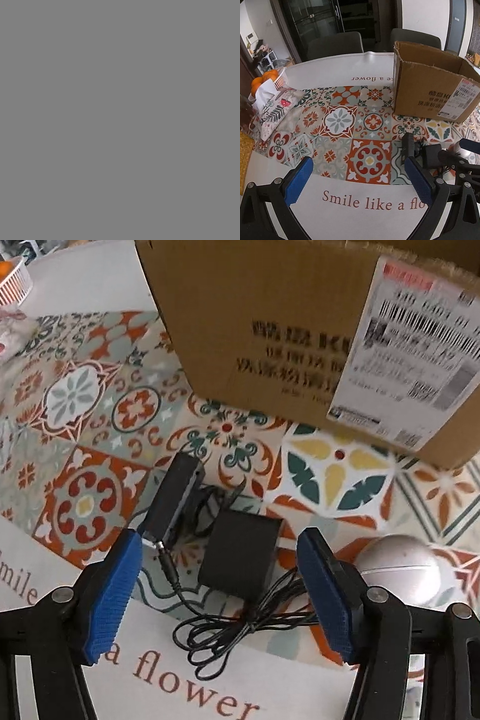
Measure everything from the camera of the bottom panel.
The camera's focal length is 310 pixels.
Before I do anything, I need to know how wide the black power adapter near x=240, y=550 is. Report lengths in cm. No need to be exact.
Around 4 cm.

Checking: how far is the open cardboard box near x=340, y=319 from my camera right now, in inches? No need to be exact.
Around 5 in.

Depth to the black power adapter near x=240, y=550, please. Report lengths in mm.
Around 177 mm.

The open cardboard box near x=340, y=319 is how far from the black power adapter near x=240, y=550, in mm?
Around 139 mm.

